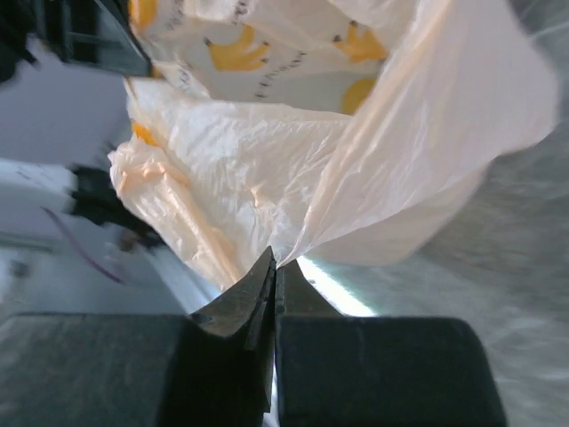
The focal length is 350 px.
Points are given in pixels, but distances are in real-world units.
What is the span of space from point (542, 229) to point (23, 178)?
0.671 meters

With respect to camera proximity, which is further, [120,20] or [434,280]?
[434,280]

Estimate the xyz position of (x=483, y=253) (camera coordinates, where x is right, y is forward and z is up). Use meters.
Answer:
(0.193, 0.349, -0.042)

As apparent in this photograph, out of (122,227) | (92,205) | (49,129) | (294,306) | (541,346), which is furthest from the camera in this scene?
(49,129)

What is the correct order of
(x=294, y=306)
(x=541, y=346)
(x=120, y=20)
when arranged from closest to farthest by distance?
(x=294, y=306) < (x=120, y=20) < (x=541, y=346)

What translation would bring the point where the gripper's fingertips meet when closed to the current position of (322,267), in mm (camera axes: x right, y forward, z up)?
(44, 293, -52)

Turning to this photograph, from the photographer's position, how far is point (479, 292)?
0.342 meters

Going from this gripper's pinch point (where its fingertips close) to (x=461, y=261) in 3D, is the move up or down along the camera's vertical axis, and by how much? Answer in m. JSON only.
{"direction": "down", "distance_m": 0.033}

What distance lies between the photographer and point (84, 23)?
285mm

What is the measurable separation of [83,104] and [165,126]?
2.264ft

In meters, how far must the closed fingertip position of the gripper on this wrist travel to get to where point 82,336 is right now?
0.117

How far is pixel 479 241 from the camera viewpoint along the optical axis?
13.92 inches

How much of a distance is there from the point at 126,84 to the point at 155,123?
5.6 centimetres

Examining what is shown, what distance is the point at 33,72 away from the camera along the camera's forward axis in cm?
71.0

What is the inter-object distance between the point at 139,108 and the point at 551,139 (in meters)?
0.385

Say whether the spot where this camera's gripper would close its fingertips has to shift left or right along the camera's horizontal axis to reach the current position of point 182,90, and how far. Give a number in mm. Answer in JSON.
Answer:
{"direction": "left", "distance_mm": 79}

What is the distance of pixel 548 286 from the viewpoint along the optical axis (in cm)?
31.4

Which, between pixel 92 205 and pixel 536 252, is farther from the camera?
pixel 92 205

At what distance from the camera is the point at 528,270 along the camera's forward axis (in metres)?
0.325

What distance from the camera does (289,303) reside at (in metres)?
0.086

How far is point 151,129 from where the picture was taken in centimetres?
26.3

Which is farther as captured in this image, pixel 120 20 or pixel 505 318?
pixel 505 318

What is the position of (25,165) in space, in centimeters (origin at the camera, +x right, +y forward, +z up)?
(-40.7, 52.9, 7.2)

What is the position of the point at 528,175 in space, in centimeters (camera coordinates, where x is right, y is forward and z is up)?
(23.7, 34.6, 3.6)

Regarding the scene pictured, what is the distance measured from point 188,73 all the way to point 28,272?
0.892 meters

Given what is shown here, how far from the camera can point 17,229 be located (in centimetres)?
82.5

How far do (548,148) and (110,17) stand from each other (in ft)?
1.361
